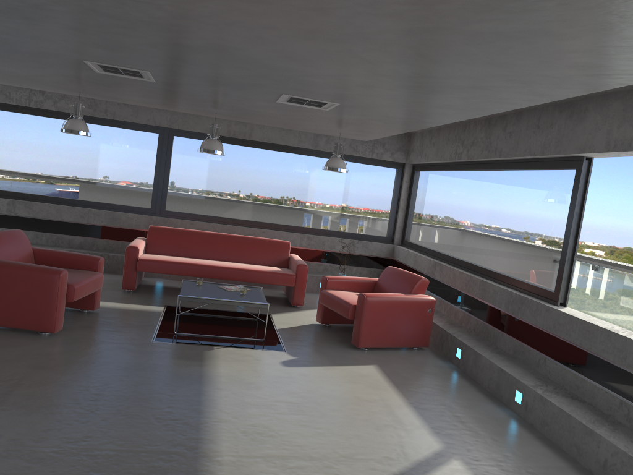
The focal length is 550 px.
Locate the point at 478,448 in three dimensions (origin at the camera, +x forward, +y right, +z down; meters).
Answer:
(4.21, 1.25, 1.62)

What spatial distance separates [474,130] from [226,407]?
5.04m

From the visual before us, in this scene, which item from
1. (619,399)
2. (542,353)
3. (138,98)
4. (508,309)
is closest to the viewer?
(619,399)

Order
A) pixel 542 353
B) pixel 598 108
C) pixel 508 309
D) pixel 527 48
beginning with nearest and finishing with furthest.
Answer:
pixel 527 48 < pixel 598 108 < pixel 542 353 < pixel 508 309

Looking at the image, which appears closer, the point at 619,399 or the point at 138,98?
the point at 619,399

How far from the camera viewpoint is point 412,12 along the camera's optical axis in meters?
2.46

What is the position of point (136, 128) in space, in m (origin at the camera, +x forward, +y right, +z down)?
(9.07, -2.98, -1.79)

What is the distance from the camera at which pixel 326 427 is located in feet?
13.8

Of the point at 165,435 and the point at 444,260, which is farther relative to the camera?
the point at 444,260

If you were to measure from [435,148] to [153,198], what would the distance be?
4.72m

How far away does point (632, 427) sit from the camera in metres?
4.22

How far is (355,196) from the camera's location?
9.93 meters

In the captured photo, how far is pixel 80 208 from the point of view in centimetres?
896

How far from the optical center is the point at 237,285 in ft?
23.0

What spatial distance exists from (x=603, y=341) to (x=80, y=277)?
5126 millimetres

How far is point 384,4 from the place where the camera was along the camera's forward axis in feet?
7.86

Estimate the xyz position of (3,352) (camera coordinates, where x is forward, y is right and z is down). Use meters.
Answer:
(4.85, -2.77, 1.01)

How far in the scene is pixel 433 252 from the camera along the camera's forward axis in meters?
8.62

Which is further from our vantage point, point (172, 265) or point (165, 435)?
point (172, 265)

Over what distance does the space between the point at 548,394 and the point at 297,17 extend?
3835 mm

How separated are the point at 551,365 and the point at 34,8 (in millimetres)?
5119

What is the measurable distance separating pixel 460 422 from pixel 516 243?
257 cm

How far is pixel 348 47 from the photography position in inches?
126
